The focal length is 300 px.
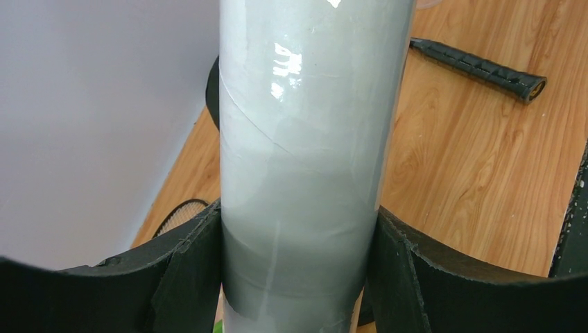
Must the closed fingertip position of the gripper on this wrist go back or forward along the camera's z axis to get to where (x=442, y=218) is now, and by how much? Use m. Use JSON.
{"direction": "forward", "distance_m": 0.190}

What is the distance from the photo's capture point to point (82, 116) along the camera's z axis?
0.593 metres

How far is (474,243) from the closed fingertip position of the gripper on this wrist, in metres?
0.254

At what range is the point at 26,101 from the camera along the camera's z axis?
0.530 m

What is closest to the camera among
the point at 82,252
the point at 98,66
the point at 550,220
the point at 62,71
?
the point at 550,220

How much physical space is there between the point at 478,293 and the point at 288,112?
61 millimetres

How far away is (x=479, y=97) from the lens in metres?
0.369

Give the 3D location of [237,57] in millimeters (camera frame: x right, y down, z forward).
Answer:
(-18, -33, 87)

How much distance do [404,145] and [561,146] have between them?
16.1cm

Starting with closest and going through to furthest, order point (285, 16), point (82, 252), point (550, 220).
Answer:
1. point (285, 16)
2. point (550, 220)
3. point (82, 252)

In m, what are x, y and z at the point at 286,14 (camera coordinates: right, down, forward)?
(-0.003, -0.040, 0.077)

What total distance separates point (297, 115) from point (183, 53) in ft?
2.385

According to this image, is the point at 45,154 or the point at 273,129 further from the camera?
the point at 45,154

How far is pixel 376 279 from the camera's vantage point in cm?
11.6

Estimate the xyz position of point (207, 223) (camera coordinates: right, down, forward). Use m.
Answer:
(-0.033, 0.019, 0.108)

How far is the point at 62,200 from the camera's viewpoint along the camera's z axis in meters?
0.598

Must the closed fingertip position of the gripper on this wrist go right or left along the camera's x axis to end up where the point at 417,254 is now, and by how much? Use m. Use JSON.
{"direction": "right", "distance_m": 0.034}

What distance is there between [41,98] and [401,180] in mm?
641

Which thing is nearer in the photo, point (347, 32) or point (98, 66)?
point (347, 32)

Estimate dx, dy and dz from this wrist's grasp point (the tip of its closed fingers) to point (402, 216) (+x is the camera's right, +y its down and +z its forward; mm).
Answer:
(127, 40, 216)

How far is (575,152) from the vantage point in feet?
0.964

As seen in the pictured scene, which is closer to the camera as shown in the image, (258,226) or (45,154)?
(258,226)

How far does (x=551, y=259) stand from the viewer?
0.273m

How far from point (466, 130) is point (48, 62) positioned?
701 millimetres

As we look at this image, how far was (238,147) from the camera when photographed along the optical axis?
9.5 centimetres

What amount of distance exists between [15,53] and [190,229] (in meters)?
0.646

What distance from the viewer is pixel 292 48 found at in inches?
3.11
